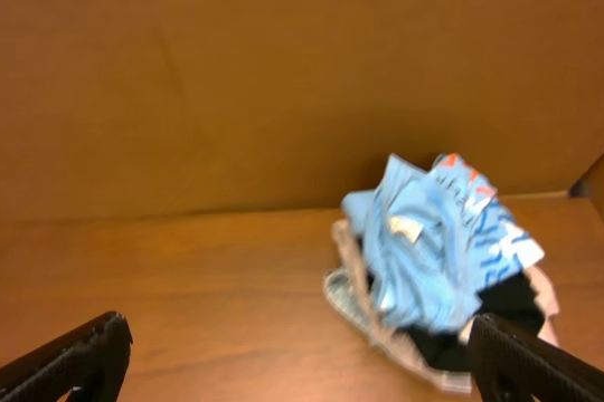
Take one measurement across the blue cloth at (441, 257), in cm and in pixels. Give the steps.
Physical size ~ 19.2 cm
Endpoints: (411, 164), (463, 325)
Size in pixels = sqrt((463 - 411)**2 + (325 - 164)**2) = 169 px
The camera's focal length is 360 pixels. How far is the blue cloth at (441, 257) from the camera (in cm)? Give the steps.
Depth = focal length * physical size / size in pixels = 360 * 19.2 / 169 = 40.9 cm
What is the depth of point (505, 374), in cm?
8.0
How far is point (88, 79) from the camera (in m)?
0.435
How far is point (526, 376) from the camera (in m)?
0.073
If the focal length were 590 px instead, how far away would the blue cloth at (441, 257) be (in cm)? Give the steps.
Depth = focal length * physical size / size in pixels = 590 * 19.2 / 169 = 67.0 cm
